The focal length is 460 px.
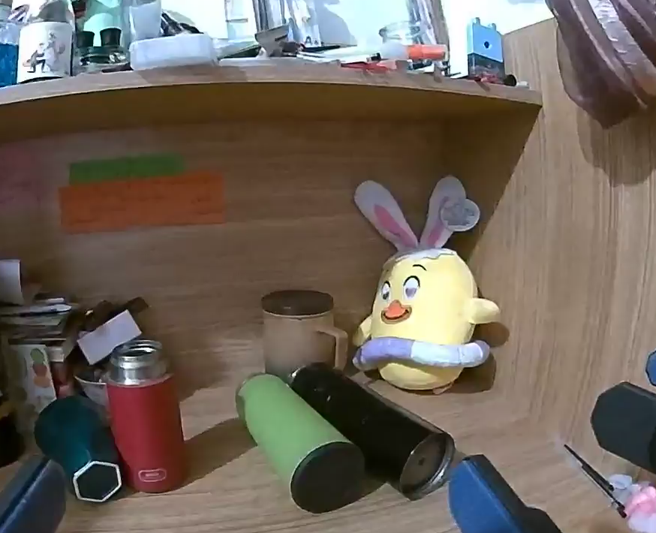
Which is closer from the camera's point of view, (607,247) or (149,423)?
(149,423)

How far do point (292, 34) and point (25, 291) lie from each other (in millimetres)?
460

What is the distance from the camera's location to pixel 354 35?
0.624m

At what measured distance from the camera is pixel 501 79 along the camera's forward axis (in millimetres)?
446

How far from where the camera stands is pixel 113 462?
32.6 centimetres

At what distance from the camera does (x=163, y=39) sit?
309 mm

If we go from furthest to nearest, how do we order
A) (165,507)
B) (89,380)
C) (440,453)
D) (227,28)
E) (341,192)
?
1. (341,192)
2. (227,28)
3. (89,380)
4. (440,453)
5. (165,507)

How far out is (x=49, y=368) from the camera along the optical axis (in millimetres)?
423

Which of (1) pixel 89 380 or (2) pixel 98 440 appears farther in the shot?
(1) pixel 89 380

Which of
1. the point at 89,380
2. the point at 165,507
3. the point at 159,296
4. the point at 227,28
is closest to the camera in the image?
the point at 165,507

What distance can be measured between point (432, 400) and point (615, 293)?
0.865 ft

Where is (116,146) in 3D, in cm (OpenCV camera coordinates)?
(-25.8, -15.8, 52.3)

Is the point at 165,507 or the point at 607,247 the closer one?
the point at 165,507

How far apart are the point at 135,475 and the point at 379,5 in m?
0.697

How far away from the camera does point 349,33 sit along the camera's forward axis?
2.037ft

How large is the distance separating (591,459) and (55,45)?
0.653 metres

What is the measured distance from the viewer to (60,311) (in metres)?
0.433

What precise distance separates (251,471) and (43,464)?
34.3cm

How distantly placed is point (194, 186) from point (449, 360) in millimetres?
374

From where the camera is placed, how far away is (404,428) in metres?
0.371

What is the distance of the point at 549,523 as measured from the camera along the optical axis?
0.249 feet

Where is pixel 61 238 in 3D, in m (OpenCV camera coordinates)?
(-0.333, -0.044, 0.515)

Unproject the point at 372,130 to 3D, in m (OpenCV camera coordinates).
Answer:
(0.066, -0.191, 0.632)
